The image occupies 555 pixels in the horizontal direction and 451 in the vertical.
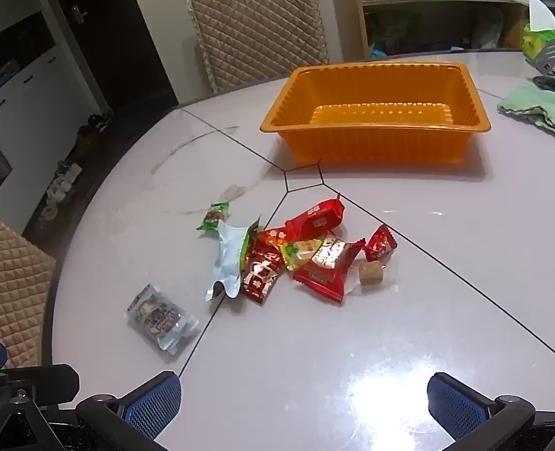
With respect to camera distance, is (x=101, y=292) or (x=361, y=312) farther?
(x=101, y=292)

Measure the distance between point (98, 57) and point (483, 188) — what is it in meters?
3.355

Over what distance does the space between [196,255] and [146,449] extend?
14.87 inches

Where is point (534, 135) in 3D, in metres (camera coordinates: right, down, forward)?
(0.371, -0.150, 0.454)

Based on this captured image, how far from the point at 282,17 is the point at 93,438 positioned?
1.360 m

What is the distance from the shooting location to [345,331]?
1.037 feet

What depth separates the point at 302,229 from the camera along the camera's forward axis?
0.384m

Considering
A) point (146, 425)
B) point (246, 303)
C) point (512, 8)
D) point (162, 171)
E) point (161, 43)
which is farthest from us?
point (161, 43)

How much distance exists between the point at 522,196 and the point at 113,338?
1.625 ft

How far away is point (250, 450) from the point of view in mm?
259

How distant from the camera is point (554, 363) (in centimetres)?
23.7

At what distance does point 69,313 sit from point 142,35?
2.970m

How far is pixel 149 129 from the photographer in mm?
741

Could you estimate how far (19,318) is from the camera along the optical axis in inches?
34.18

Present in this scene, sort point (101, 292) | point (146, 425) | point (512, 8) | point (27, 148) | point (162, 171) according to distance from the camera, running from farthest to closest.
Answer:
1. point (27, 148)
2. point (512, 8)
3. point (162, 171)
4. point (101, 292)
5. point (146, 425)

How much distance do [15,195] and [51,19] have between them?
1.598m

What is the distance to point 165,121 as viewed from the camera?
2.452 ft

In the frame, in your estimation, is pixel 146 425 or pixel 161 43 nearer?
pixel 146 425

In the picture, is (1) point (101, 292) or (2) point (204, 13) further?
(2) point (204, 13)

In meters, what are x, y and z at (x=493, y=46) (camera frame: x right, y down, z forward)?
(0.799, -0.728, 1.163)

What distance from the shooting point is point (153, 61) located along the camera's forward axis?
286.8 centimetres

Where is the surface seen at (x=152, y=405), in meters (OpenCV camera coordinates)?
(-0.038, 0.052, 0.098)

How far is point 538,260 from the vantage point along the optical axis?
0.312 meters
